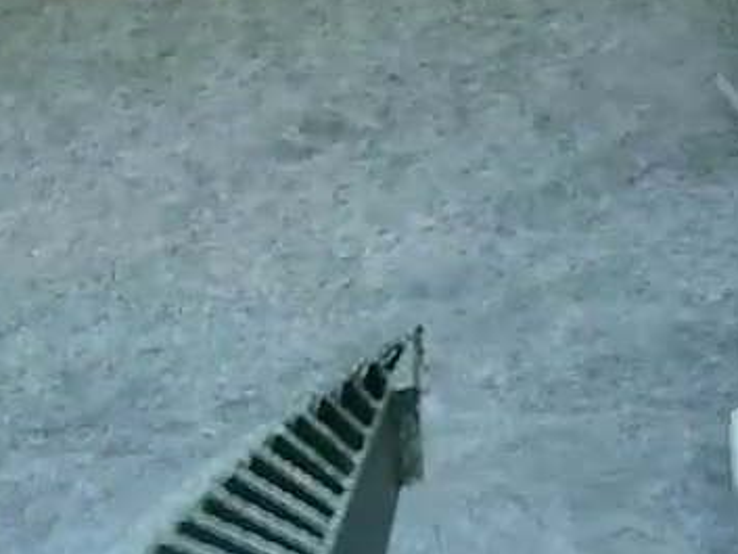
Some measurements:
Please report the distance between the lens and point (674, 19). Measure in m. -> ~0.279 metres.
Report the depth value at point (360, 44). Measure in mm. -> ~305 millimetres.
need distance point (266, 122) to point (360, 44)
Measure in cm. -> ~4.0 centimetres.
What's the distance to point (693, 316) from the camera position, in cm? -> ~23.1 centimetres.
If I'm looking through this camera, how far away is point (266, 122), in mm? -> ~297 millimetres.
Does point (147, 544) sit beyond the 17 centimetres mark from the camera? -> No.
